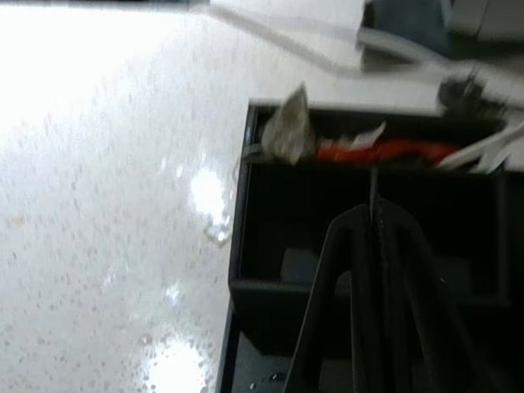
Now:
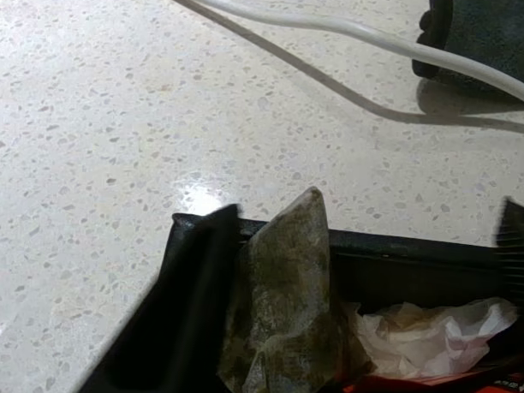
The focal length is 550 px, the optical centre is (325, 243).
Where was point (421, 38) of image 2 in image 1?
[362, 25]
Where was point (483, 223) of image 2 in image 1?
hidden
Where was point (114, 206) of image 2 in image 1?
[198, 127]
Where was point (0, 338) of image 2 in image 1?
[153, 187]
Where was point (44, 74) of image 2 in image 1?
[145, 61]
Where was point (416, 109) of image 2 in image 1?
[359, 69]
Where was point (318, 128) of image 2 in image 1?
[304, 82]
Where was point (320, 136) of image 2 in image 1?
[305, 86]
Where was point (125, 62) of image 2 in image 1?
[191, 51]
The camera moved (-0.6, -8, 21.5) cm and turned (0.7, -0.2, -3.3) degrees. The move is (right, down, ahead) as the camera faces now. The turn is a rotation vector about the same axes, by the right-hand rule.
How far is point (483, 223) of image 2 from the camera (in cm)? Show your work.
Same point in image 1: hidden, so can't triangulate
Estimated depth ≈ 24.9 cm
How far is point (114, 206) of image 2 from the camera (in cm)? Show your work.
Same point in image 1: (198, 127)
Lens distortion: small
With the camera's turn undone = (198, 127) rotated by (-0.7, 0.2, 3.3) degrees = (207, 127)
Shift in x = 207 − 114 = 93 px
Pixels from centre = 207 − 325 = -118 px
Depth = (focal length × move right − pixels from centre × move ahead) ÷ shift = (550 × (-0.6) − (-118) × 21.5) ÷ 93 = (-330 − (-2537)) ÷ 93 = 2207 ÷ 93 = 23.7 cm
